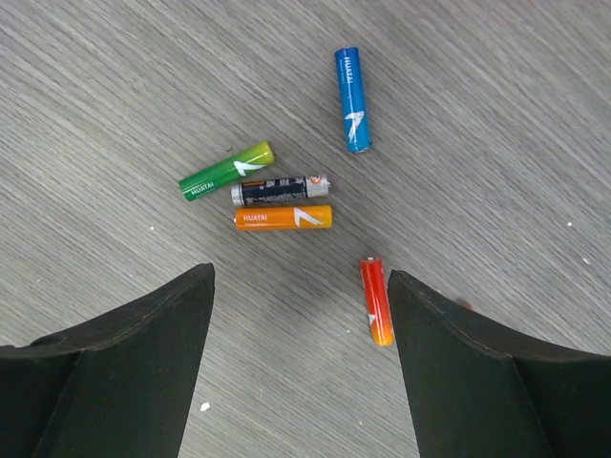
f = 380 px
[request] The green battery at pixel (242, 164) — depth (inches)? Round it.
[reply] 6
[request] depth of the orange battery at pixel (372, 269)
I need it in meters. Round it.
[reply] 0.17
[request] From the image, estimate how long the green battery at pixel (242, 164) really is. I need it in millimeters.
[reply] 43
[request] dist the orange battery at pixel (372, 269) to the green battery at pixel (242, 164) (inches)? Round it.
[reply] 3
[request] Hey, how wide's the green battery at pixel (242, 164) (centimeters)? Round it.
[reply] 1
